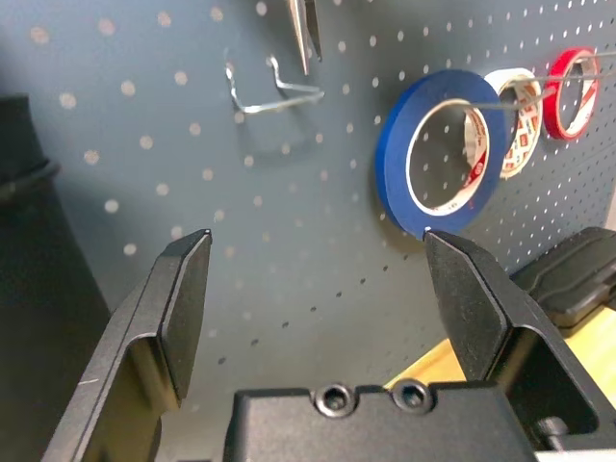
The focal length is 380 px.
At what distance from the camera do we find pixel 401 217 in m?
0.29

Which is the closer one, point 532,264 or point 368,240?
point 368,240

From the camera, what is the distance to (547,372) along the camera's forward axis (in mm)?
78

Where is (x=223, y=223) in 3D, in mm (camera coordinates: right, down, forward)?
(-50, -5, 224)

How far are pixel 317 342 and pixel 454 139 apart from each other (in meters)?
0.20

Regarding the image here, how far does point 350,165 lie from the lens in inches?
10.50

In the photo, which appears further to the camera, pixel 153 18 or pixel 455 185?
pixel 455 185

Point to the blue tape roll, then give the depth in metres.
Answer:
(440,155), 0.316 metres

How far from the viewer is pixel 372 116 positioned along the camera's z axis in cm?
26.5

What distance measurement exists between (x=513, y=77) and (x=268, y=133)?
0.24 m

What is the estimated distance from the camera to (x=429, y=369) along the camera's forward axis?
0.39 metres

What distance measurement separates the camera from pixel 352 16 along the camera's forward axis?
9.11 inches

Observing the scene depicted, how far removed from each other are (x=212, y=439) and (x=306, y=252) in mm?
149

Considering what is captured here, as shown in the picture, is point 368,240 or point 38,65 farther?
point 368,240

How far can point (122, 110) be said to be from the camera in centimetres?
17.6

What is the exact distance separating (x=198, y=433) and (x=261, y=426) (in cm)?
23.9

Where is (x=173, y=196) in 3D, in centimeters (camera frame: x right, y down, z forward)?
(-7.2, -1.9, 20.2)

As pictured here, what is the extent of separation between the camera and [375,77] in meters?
0.26
